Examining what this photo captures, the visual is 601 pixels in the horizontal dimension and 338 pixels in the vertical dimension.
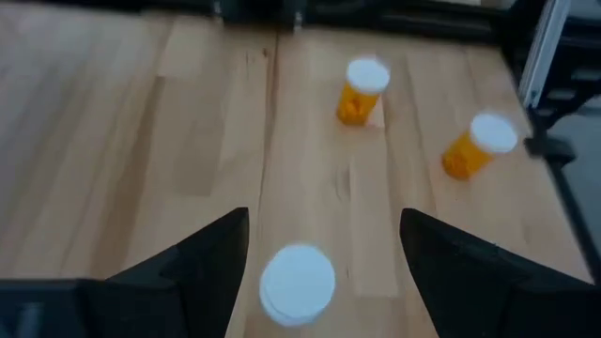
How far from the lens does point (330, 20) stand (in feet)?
1.41

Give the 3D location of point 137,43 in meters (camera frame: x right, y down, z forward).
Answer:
(-0.212, -0.165, 0.388)

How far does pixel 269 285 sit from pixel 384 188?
0.19 metres

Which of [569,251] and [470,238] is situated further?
[569,251]

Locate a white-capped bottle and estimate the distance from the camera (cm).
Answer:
(298, 283), 18.4 cm

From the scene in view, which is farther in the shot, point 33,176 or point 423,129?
point 423,129

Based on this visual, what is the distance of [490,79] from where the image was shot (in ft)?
1.40

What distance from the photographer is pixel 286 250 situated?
19.3cm

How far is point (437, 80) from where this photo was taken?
413mm

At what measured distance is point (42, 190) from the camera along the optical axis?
0.29 m

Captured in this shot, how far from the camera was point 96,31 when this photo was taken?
1.284ft

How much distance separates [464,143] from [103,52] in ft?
1.43

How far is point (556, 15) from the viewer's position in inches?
14.97

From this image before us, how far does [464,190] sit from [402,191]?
2.88 inches

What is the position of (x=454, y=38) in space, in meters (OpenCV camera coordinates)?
(0.227, -0.201, 0.452)

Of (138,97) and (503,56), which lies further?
(503,56)

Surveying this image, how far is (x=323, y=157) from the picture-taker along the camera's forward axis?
337mm

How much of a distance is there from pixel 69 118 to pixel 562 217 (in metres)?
0.55
